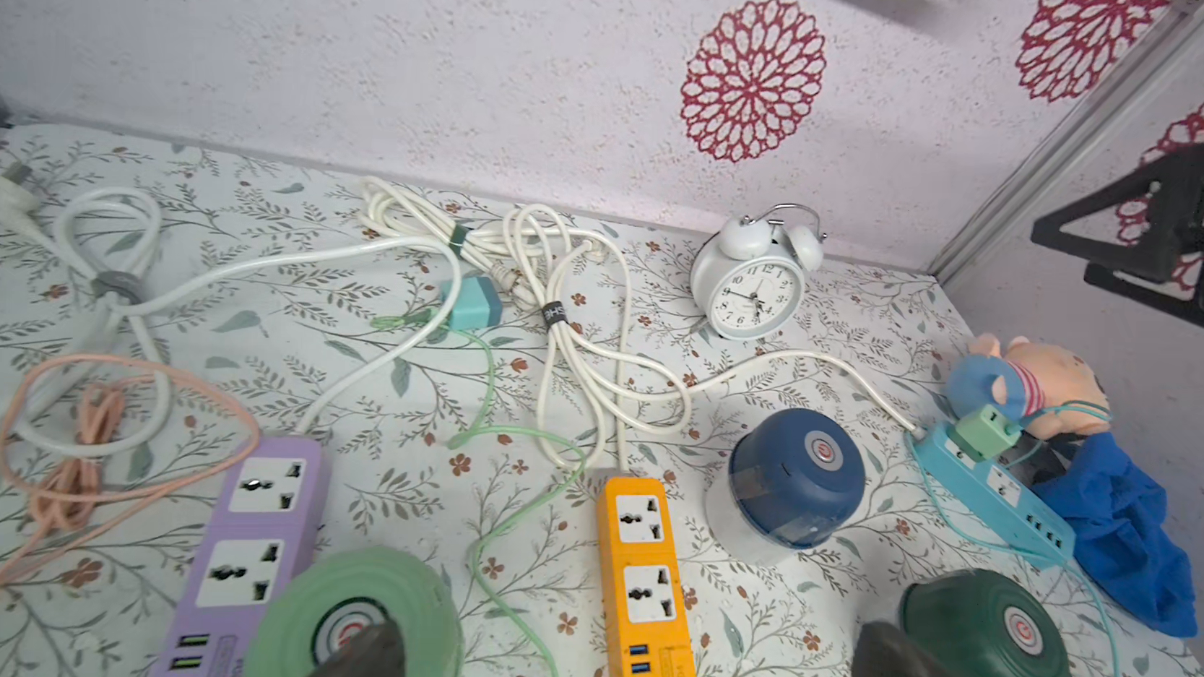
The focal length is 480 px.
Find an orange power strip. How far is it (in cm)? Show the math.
Location: (643, 605)
Endpoints: (606, 614), (683, 606)
Size in the image = sqrt((683 - 606)^2 + (614 - 606)^2) = 77 px
Actual size: about 5.1 cm
Depth = focal length * actual size / size in the image = 480 * 5.1 / 77 = 31.8 cm
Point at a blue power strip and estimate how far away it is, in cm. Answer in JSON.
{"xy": [993, 491], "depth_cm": 48.3}
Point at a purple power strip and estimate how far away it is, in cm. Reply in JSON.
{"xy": [235, 590], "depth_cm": 26.1}
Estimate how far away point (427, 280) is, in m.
0.463
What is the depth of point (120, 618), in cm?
26.3
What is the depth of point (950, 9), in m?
0.519
